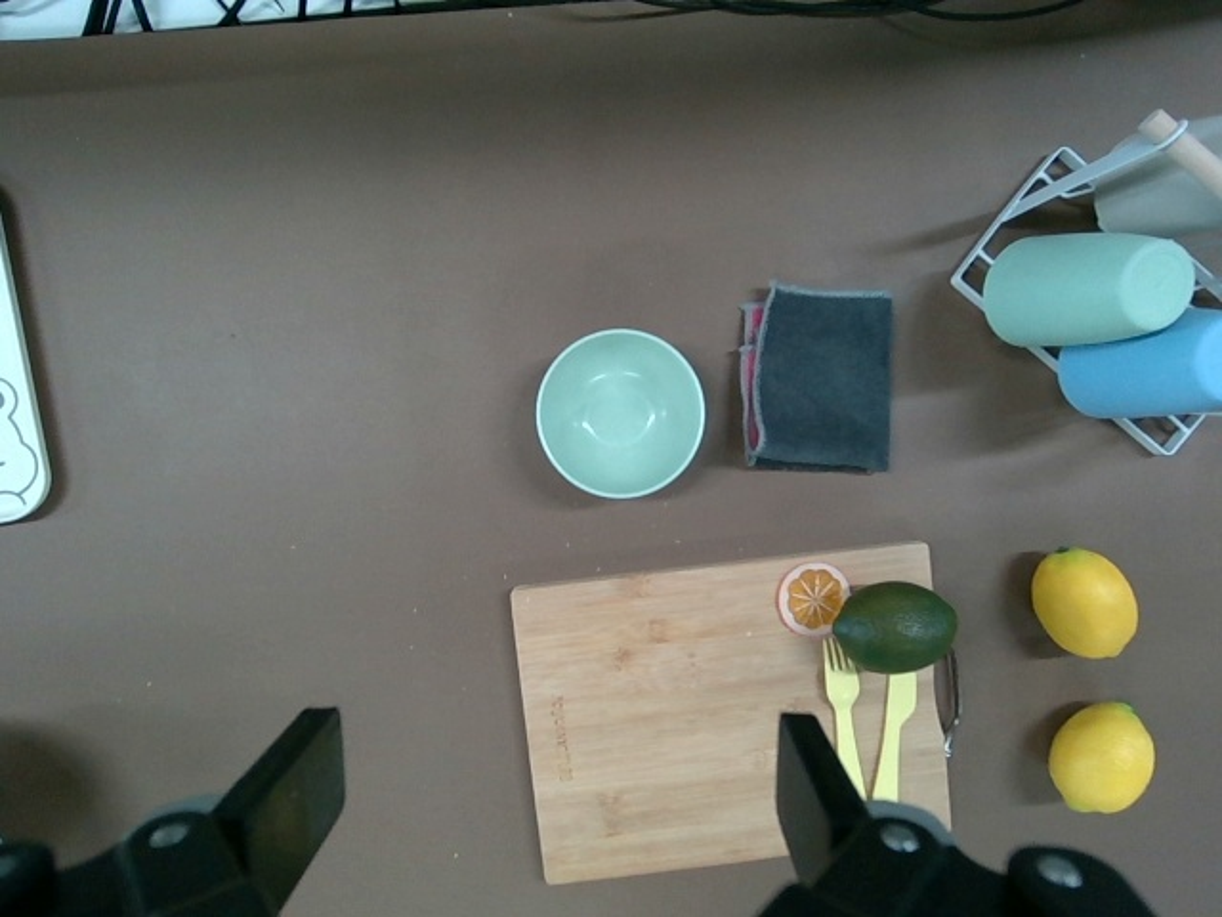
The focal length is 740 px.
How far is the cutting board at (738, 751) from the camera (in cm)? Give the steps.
True size ≈ 24.1 cm
Opposite edges: (718, 563), (750, 860)
Size in the image = √((750 − 718)² + (860 − 563)²) = 299 px
Distance = focal length × true size / size in the image = 740 × 24.1 / 299 = 59.6 cm
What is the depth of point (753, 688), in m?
0.579
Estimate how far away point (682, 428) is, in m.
0.545
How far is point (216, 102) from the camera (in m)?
0.562
